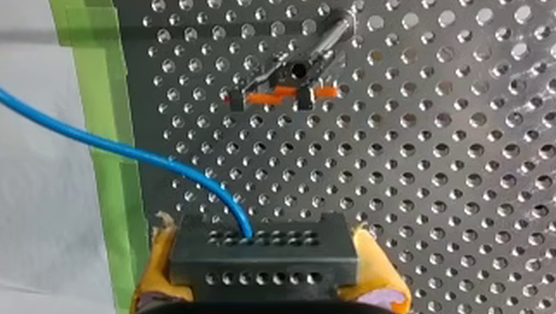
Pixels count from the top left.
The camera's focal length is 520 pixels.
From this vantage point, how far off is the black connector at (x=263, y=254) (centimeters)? 11.2 centimeters
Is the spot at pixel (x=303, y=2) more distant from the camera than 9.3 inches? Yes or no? Yes
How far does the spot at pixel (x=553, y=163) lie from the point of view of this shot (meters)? 0.323 meters
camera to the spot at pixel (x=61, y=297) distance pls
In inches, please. 19.1 inches
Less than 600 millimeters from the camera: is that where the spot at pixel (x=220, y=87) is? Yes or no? Yes
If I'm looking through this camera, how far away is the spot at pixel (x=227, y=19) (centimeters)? 33.8 centimeters
